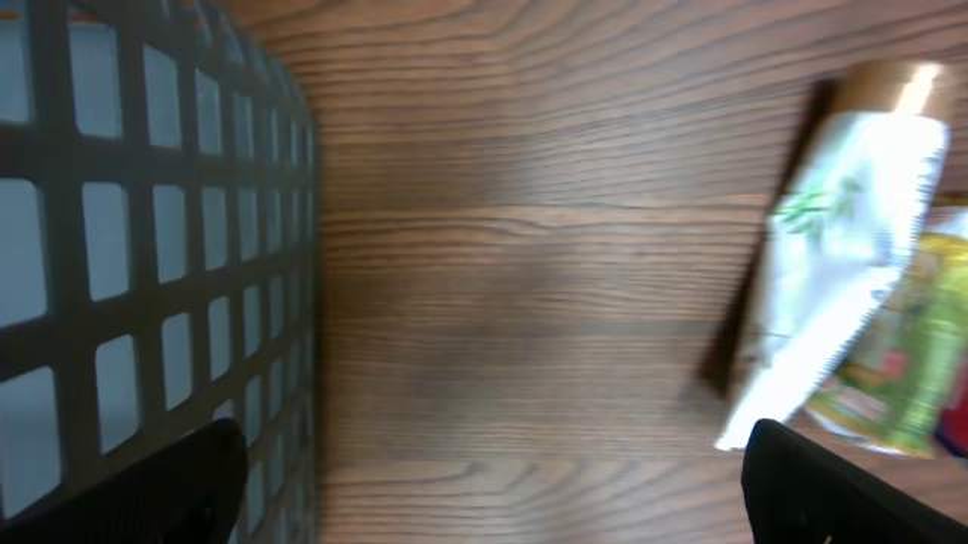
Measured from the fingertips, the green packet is 0.262 metres away.
